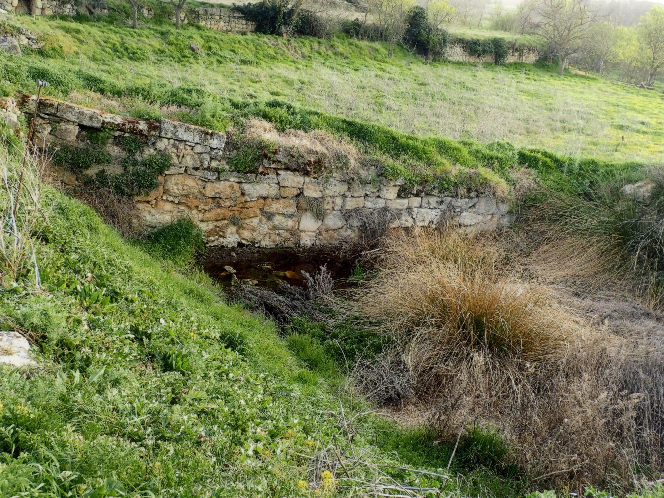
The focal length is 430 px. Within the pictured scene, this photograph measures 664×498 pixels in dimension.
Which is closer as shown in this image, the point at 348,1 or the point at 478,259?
the point at 478,259

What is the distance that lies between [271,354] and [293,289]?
2.31 meters

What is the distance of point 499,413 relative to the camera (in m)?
4.31

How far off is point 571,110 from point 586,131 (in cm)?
298

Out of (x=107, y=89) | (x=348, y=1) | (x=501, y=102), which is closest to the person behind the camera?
(x=107, y=89)

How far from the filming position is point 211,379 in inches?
130

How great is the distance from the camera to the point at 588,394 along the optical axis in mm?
3847

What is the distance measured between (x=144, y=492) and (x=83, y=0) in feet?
55.6

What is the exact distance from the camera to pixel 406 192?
346 inches

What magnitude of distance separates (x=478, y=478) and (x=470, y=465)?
277mm

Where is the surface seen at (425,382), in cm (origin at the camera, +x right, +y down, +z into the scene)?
(110, 156, 505)

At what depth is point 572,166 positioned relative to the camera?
10.2 m

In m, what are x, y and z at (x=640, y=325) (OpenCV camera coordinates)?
(4.12, 1.02, 5.73)

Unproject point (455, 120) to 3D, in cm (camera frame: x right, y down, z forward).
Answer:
(336, -351, 1174)

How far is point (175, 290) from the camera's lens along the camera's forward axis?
520cm

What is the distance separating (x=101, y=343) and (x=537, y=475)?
3463mm

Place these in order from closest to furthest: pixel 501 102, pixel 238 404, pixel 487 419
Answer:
pixel 238 404 < pixel 487 419 < pixel 501 102

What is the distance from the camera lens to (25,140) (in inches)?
234

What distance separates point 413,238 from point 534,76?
18531 millimetres

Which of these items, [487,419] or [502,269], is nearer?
[487,419]

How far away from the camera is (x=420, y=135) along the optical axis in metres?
9.97

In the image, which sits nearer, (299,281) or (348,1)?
(299,281)

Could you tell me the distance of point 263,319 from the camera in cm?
593
